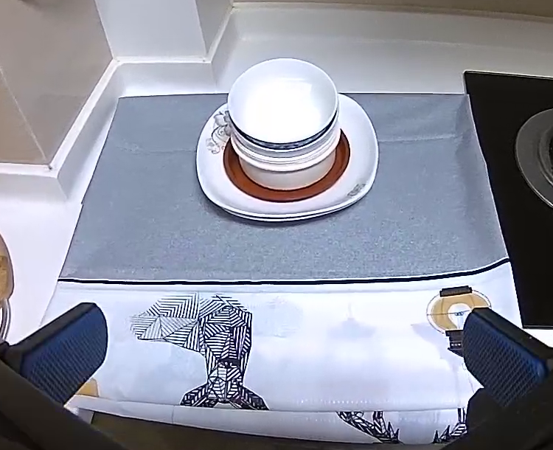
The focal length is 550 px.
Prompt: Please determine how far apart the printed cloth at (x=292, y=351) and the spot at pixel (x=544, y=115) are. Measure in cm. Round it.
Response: Around 48 centimetres, point to point.

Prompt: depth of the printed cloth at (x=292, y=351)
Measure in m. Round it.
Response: Close to 0.53 metres.

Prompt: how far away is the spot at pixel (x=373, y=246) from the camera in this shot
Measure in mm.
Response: Somewhere near 606 millimetres.

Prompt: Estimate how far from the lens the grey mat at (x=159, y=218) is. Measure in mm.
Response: Depth: 654 millimetres.

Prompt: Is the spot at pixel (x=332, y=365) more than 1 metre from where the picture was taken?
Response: no

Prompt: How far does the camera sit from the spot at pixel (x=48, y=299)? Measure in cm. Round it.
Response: It's roughly 60 centimetres from the lens.

